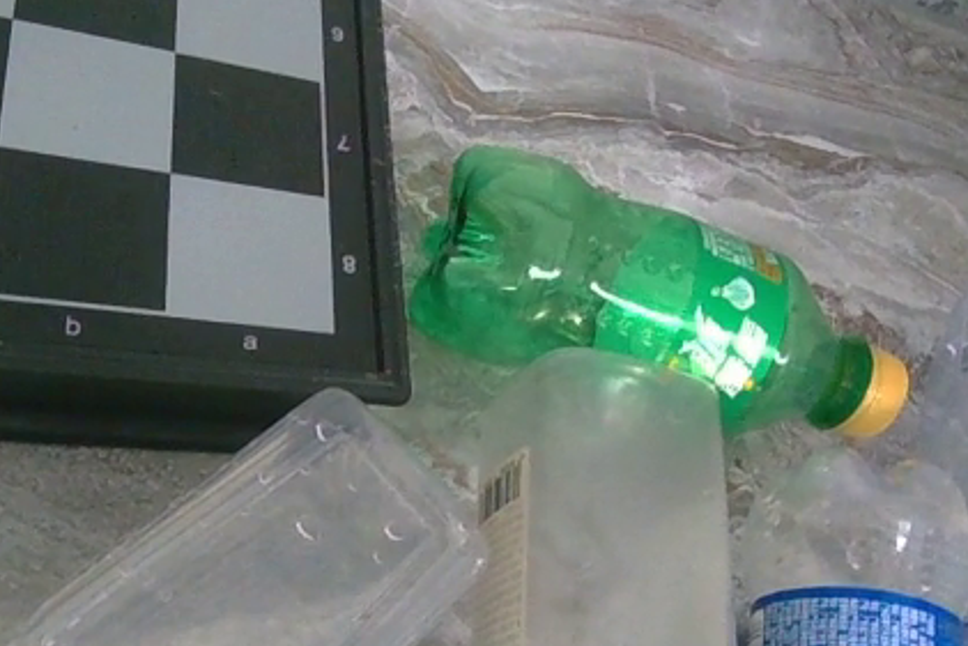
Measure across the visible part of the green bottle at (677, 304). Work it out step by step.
True size ≈ 15.9 cm
Edges: (429, 234), (905, 369)
Apparent size = sqrt((905 - 429)^2 + (369 - 234)^2) = 495 px
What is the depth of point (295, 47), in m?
0.255
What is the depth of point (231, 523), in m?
0.184
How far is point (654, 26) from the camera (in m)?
0.385
